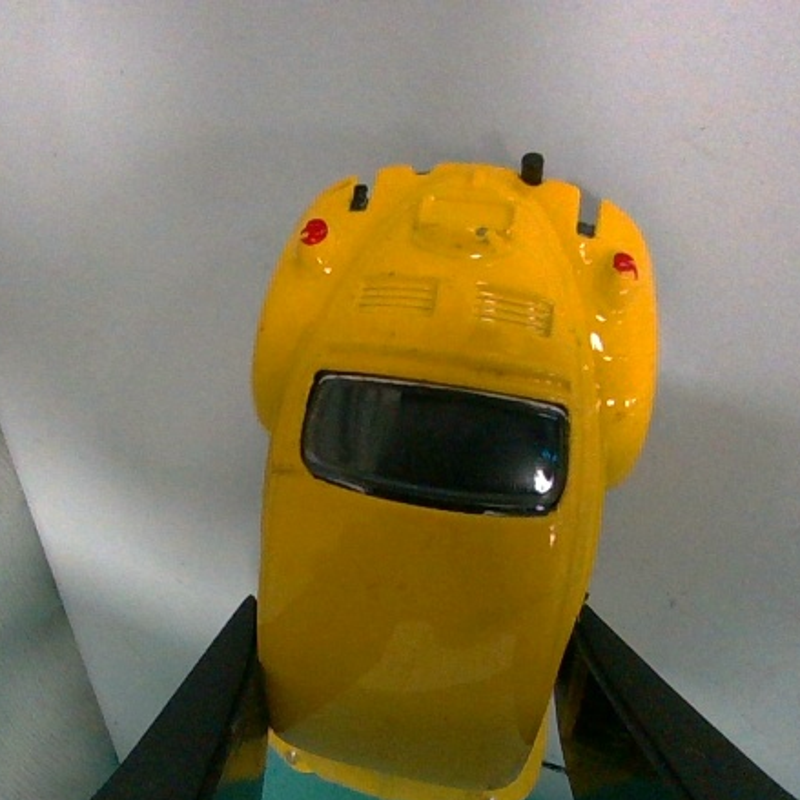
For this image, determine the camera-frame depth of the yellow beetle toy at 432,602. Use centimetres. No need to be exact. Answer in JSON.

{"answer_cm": 7}

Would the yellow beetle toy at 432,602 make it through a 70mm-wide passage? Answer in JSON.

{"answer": true}

